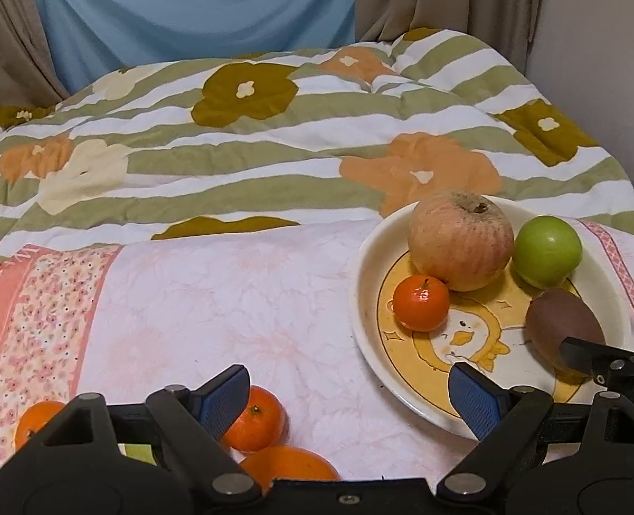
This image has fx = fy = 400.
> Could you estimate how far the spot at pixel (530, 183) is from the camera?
0.621 meters.
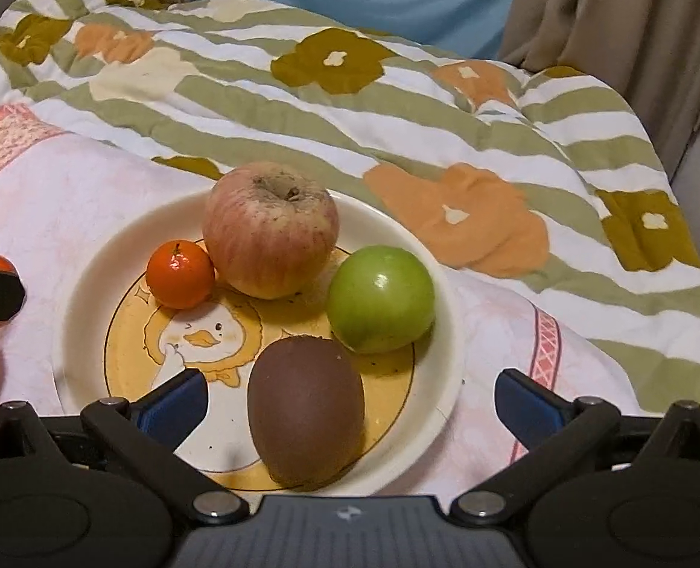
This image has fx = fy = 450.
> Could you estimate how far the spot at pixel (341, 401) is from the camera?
0.173 meters.
